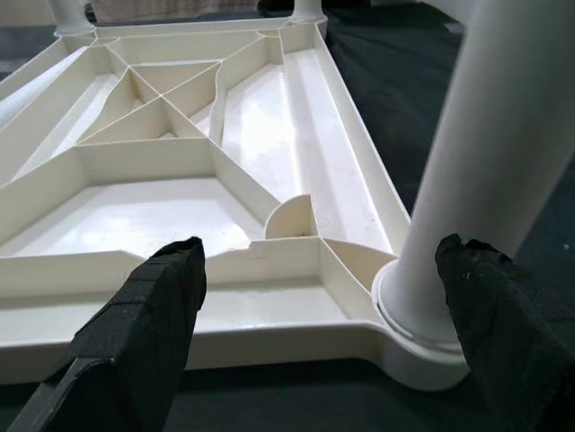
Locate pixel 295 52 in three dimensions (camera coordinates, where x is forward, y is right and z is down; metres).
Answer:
(0.449, 0.010, -0.197)

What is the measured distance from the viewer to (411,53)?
1.533 feet

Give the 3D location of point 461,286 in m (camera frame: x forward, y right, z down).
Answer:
(0.088, 0.042, 0.018)

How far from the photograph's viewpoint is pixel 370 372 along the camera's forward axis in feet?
0.518

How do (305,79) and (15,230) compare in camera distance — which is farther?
(305,79)

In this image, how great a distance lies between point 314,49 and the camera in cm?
45.3

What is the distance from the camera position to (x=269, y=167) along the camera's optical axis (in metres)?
0.274

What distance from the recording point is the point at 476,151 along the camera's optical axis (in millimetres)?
98

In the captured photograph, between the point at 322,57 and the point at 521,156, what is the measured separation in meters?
0.360

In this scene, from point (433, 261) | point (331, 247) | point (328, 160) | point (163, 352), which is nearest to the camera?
point (163, 352)

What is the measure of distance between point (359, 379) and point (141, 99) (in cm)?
31.5

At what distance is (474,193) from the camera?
0.104 m

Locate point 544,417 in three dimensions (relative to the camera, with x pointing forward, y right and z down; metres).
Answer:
(0.061, 0.043, 0.034)

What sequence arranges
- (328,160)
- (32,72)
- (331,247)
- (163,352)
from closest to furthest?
1. (163,352)
2. (331,247)
3. (328,160)
4. (32,72)

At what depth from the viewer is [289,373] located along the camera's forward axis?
0.159m

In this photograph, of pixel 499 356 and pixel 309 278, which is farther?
pixel 309 278

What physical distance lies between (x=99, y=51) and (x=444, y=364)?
1.550 feet

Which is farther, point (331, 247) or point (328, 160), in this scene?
point (328, 160)

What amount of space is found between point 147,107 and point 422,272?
257mm

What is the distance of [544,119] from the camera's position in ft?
0.288

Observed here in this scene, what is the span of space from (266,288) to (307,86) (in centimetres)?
25.2

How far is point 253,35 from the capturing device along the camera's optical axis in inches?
17.97

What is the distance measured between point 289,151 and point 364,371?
0.179 m
